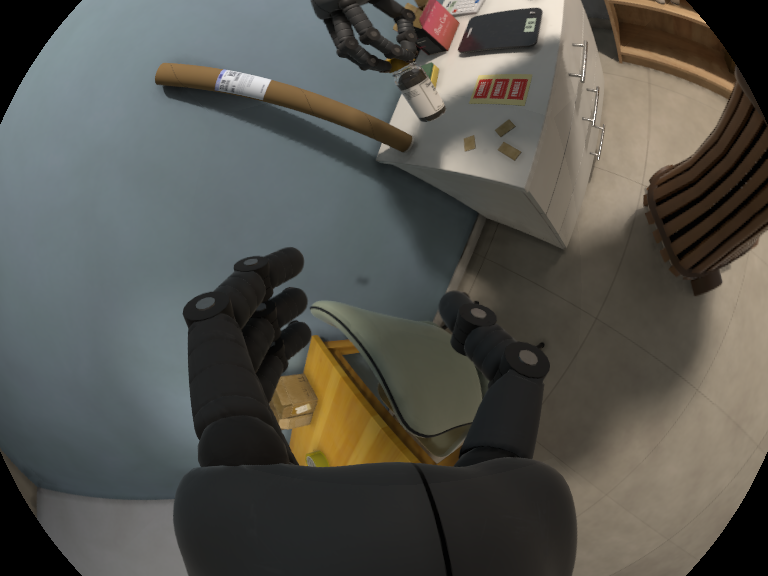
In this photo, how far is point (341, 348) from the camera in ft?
2.81

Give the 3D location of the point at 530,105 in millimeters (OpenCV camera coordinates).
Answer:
(275, -343, 327)

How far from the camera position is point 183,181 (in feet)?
1.31

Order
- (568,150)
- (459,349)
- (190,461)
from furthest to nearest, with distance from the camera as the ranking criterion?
(190,461)
(568,150)
(459,349)

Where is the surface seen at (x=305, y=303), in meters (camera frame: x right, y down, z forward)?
(-0.041, 0.008, 0.128)

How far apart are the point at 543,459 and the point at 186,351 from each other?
4.832ft

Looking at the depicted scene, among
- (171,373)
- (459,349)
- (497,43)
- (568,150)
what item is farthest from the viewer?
(171,373)

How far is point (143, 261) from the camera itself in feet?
1.33

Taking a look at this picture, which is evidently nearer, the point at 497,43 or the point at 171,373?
the point at 497,43

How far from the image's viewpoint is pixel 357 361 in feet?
3.46

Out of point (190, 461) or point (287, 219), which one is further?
point (190, 461)

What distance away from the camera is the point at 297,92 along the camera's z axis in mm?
379

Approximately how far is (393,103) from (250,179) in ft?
1.52

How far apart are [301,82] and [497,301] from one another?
112.4 centimetres

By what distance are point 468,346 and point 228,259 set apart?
631 millimetres

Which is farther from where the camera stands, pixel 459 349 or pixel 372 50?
pixel 372 50

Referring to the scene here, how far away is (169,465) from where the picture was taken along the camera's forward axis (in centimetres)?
63.1

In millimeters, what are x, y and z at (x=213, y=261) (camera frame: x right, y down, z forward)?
(-429, -67, 530)

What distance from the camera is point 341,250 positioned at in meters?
0.76

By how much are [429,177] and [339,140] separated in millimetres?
288

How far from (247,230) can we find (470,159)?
0.54m

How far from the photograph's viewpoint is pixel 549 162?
408 mm

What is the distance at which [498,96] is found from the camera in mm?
373
